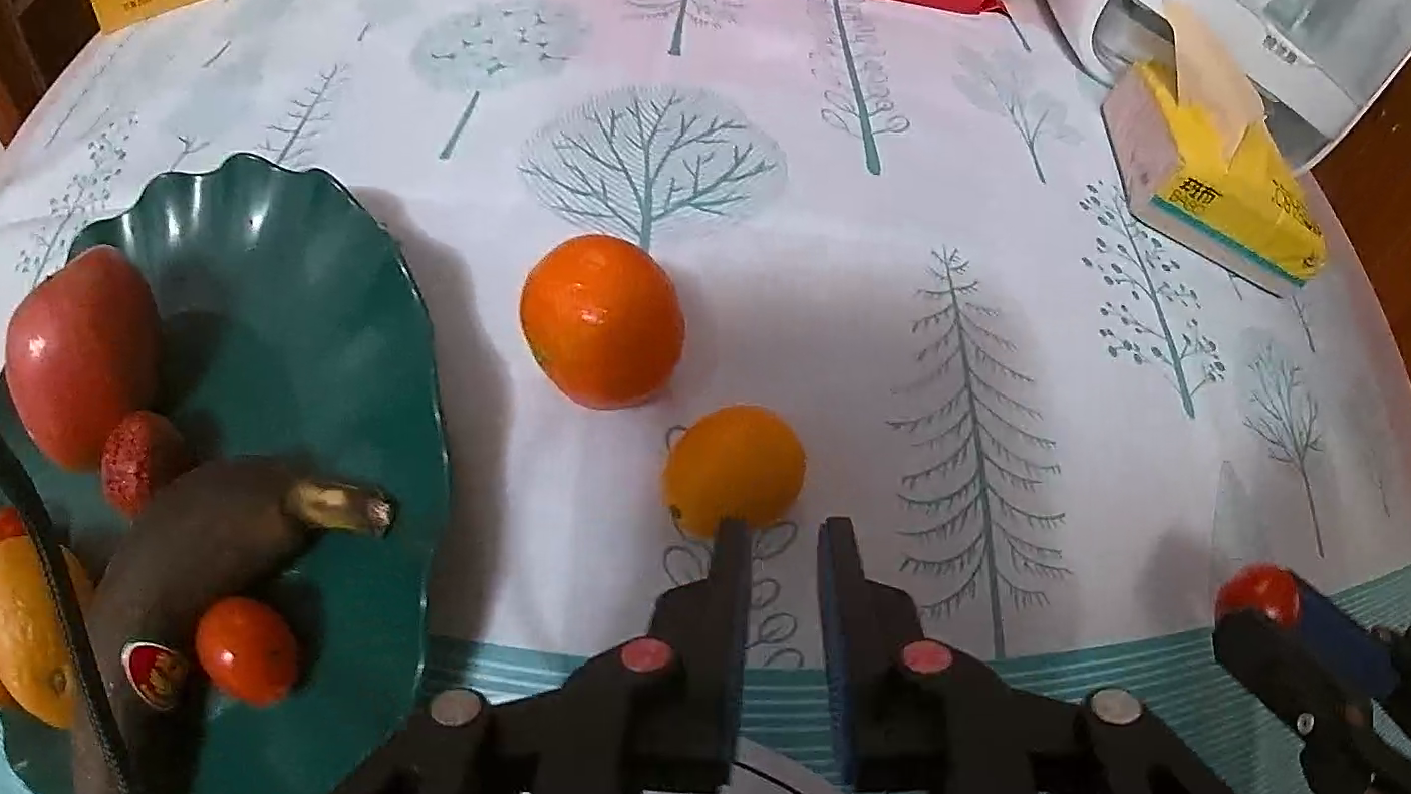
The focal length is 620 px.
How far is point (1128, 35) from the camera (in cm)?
29.9
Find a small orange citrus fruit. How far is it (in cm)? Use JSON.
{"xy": [601, 315], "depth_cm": 13.7}
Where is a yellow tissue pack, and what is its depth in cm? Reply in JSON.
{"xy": [1219, 193], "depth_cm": 23.7}
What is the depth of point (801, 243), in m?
0.212
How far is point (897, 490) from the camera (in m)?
0.178
